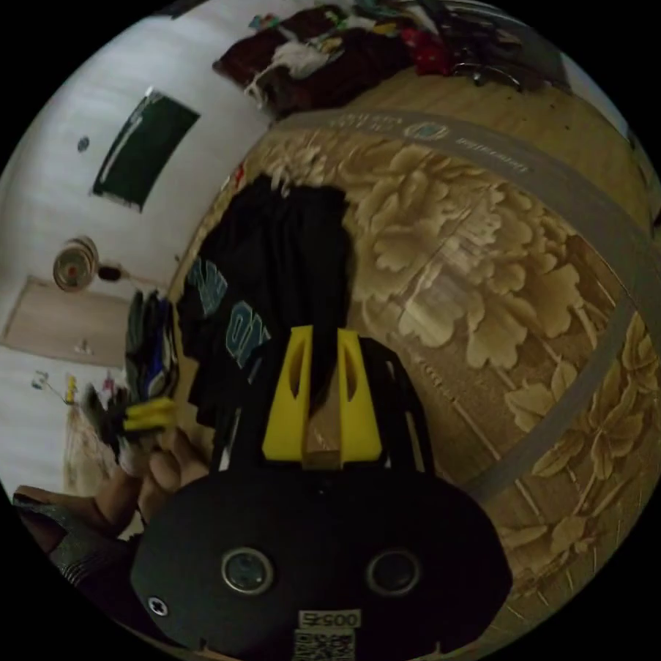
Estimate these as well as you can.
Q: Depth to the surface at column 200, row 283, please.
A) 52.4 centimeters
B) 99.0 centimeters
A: A) 52.4 centimeters
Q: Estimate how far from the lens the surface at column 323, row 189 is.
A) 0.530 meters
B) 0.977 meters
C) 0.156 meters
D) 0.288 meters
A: D) 0.288 meters
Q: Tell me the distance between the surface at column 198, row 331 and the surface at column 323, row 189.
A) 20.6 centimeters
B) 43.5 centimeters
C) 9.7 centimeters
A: B) 43.5 centimeters
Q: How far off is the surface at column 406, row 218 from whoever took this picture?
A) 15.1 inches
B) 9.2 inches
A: B) 9.2 inches
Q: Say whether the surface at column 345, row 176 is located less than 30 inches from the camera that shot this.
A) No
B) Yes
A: B) Yes
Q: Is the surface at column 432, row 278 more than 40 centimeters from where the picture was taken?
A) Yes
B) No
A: B) No
